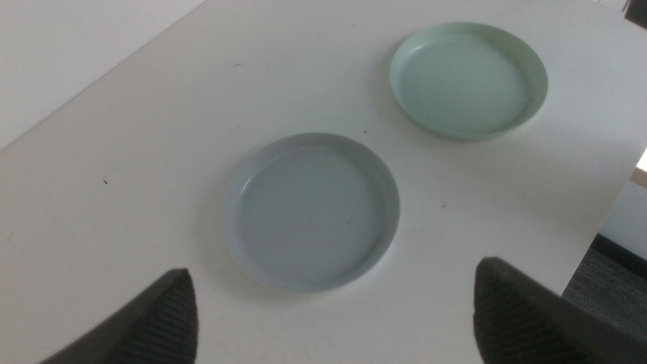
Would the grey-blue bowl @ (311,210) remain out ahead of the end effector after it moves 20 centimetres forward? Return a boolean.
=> True
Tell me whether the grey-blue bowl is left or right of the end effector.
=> Left
